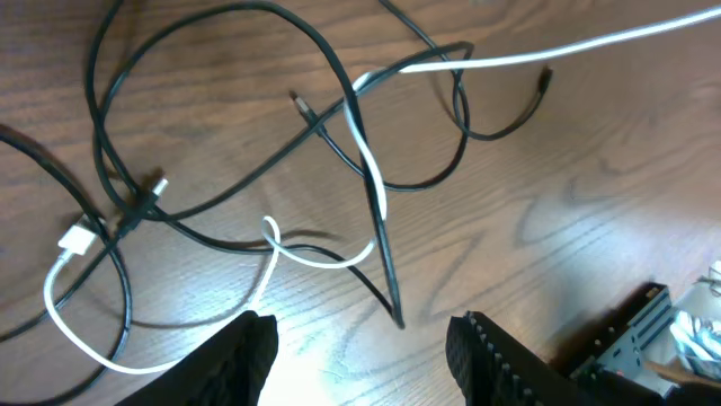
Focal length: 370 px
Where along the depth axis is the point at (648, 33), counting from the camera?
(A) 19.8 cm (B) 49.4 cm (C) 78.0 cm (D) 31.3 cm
B
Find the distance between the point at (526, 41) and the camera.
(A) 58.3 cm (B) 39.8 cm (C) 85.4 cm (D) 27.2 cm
B
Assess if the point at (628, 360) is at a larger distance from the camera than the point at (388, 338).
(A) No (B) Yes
B
